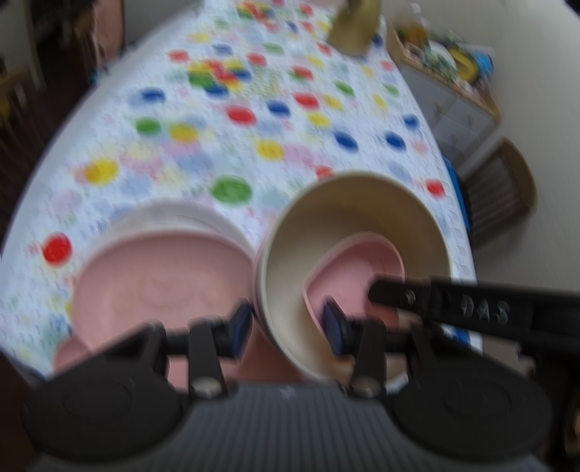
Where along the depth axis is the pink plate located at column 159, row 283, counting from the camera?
25.7 cm
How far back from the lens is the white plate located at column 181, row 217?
29.1 cm
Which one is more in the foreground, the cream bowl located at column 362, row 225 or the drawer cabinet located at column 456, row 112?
the cream bowl
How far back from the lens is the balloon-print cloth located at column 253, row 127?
42.1 cm
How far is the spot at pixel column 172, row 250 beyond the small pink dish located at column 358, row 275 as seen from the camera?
10.4 cm
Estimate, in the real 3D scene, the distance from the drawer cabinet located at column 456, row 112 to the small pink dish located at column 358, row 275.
118.3 cm
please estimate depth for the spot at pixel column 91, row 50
66.6 cm
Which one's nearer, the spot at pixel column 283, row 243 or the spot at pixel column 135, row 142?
the spot at pixel column 283, row 243
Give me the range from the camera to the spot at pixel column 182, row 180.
34.3 cm
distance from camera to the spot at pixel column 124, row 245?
24.3 cm
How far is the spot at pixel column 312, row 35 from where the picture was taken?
68.3 cm
